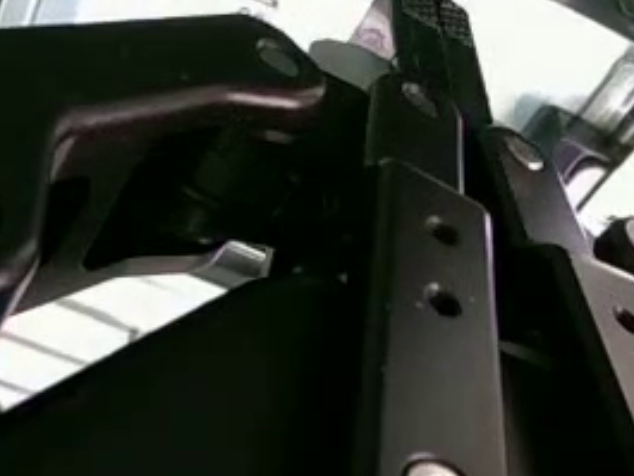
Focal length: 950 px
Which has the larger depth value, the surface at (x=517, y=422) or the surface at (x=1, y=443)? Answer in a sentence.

Out of the surface at (x=517, y=422) and the surface at (x=1, y=443), the one further from the camera is the surface at (x=517, y=422).

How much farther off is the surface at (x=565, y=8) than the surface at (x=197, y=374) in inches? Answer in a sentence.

Relative to the camera, the surface at (x=565, y=8) is deeper than the surface at (x=197, y=374) by 4.7in.

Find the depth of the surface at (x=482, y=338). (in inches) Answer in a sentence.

From the lens, the surface at (x=482, y=338) is about 3.3in away.

